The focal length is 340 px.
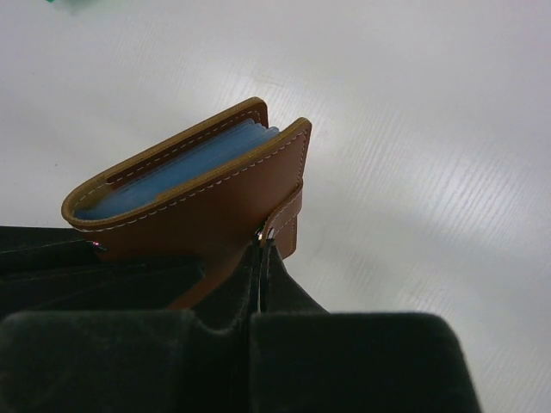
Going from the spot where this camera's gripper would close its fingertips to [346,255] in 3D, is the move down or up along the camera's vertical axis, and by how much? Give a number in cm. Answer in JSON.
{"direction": "down", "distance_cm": 2.6}

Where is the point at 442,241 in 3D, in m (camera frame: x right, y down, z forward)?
(0.149, 0.030, 0.304)

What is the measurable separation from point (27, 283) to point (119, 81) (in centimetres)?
33.0

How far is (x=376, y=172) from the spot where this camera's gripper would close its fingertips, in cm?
19.7

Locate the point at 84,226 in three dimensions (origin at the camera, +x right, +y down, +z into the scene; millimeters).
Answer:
(-54, 5, 94)

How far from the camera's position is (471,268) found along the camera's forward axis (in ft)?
0.987

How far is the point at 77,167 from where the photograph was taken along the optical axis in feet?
1.255

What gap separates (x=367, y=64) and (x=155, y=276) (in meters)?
0.274

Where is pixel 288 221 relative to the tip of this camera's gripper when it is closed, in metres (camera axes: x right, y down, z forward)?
(0.011, -0.013, 0.014)

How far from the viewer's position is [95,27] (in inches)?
14.29

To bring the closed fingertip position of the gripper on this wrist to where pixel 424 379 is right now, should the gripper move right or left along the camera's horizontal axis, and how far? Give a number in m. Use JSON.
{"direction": "right", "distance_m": 0.019}

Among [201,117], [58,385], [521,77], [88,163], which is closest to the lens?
[58,385]

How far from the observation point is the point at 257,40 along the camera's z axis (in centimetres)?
32.6

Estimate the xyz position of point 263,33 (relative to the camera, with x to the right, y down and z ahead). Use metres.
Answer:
(-0.014, -0.168, 0.324)

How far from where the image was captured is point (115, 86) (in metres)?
0.363

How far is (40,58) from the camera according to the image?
38.2 cm

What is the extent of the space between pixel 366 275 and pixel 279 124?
6.61 inches

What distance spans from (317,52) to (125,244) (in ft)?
0.902

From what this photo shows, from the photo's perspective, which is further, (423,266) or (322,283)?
(322,283)

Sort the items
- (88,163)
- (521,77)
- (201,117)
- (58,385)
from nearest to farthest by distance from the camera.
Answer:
(58,385), (521,77), (201,117), (88,163)

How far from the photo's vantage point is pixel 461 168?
296 mm

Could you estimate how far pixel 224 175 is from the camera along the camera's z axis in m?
0.107

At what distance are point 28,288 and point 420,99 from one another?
309 millimetres

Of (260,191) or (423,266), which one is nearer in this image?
(260,191)

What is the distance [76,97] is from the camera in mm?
375

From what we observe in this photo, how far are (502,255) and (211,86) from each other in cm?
31.5
